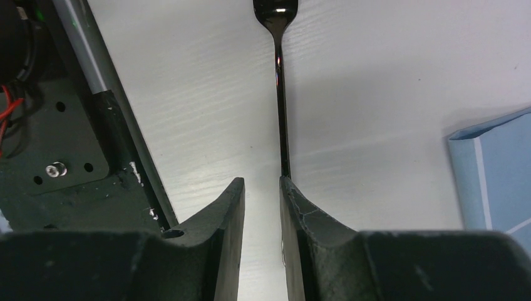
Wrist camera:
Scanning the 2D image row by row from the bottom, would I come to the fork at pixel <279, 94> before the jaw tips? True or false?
False

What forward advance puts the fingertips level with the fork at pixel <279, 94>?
Approx. 0.041 m

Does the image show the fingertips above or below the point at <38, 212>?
Above

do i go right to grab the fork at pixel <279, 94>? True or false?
True

